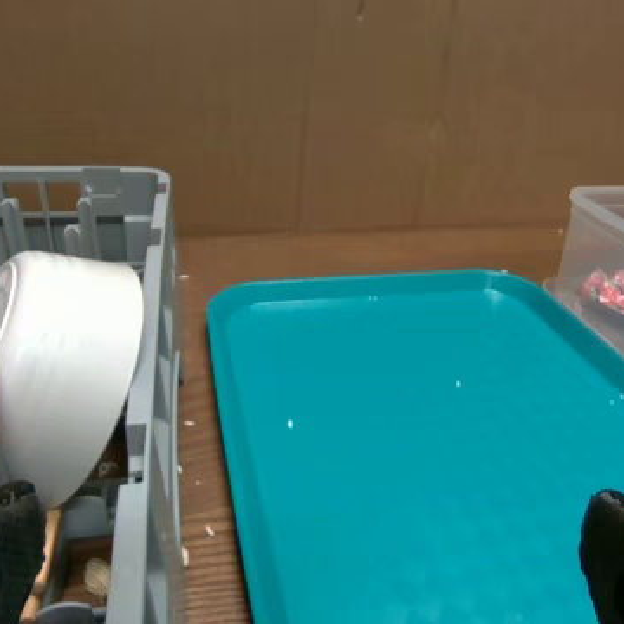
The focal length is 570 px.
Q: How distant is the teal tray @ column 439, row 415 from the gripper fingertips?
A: 29.2 cm
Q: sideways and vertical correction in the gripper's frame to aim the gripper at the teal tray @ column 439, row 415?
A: 8.2 cm right, then 15.3 cm down
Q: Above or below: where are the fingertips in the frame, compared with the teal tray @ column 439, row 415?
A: below
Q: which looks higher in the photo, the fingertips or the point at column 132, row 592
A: the fingertips
